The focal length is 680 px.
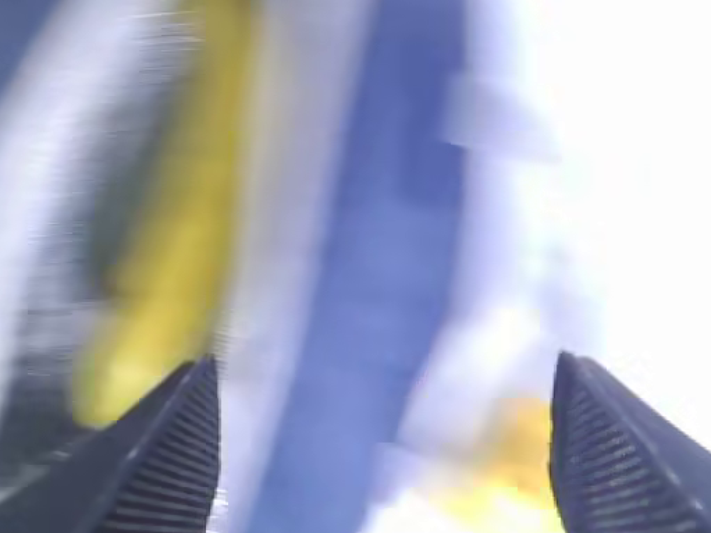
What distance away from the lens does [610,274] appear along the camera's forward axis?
0.936 ft

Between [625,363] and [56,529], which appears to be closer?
[56,529]

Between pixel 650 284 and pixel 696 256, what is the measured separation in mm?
21

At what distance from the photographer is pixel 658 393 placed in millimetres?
269

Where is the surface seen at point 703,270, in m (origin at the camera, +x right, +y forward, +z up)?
(0.137, 0.265, -0.002)

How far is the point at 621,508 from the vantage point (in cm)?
8.9

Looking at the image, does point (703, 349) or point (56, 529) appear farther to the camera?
point (703, 349)

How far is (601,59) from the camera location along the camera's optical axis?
0.301m

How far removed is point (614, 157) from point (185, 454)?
0.804 feet

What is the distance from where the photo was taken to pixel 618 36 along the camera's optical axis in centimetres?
29.8

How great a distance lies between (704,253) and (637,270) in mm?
26

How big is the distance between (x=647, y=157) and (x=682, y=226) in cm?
3.3

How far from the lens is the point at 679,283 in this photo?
10.62 inches

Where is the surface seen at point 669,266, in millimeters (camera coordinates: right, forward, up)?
(127, 273, 0)

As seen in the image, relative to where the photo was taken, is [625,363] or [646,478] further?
[625,363]

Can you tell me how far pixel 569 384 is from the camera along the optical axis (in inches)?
4.21

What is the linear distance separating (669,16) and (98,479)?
29.0 centimetres

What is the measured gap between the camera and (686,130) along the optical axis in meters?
0.274

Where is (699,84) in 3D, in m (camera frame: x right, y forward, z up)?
(0.140, 0.273, 0.074)

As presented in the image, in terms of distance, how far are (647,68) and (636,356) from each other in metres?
0.122

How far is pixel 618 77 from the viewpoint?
295 mm
